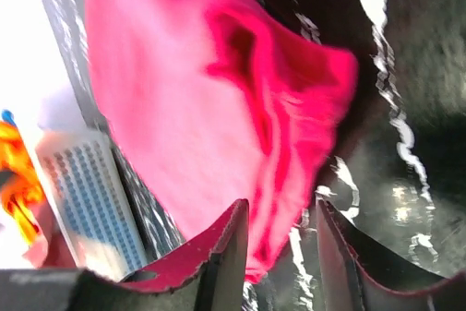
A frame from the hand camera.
Question: how much do we shift the wrist sideways to center the fingers on the red cloth at pixel (223, 106)
(Unit: centimeters) Digits only. Positive means left.
Answer: +2.7

Question: Tool tip moves 3.1cm along its heading. Still short of the red cloth at pixel (223, 106) afterwards? True or false?
Answer: true

